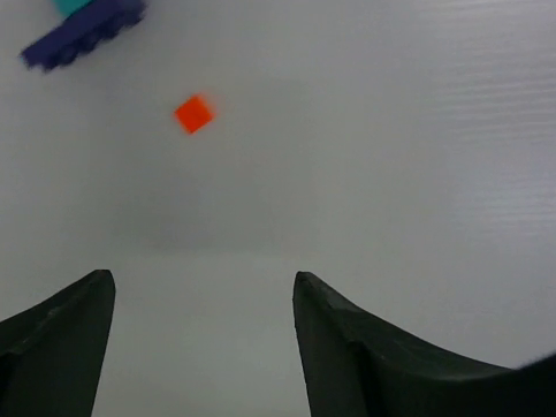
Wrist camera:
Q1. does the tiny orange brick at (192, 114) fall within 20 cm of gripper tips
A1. Yes.

